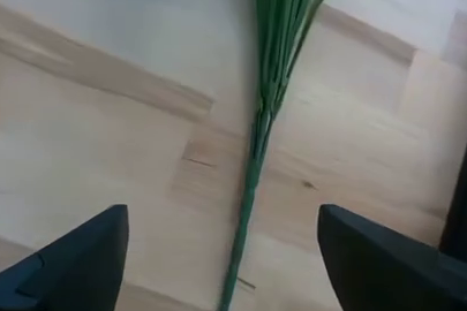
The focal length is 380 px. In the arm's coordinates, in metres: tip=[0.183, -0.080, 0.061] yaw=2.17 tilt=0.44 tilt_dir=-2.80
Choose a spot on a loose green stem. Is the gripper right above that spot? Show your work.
Loose green stem: at (248, 205)
Going straight down, the gripper lands at: (200, 206)
Offset right in the image ≈ 0.025 m
Offset up in the image ≈ 0.001 m
Image right, in the arm's axes = (cos(yaw), sin(yaw)) = (cos(2.17), sin(2.17)) = (-0.564, 0.826)
Image up, in the arm's axes = (-sin(yaw), cos(yaw)) = (-0.826, -0.564)
Move = offset right * image right + offset up * image up = 0.025 * (-0.564, 0.826) + 0.001 * (-0.826, -0.564) = (-0.015, 0.020) m
New position = tip + move = (0.183, -0.080) + (-0.015, 0.020) = (0.168, -0.060) m
Length of the move = sqrt((-0.015)^2 + 0.020^2) = 0.025 m
Lined up (within 0.02 m)? 0.025 >= 0.02, so no
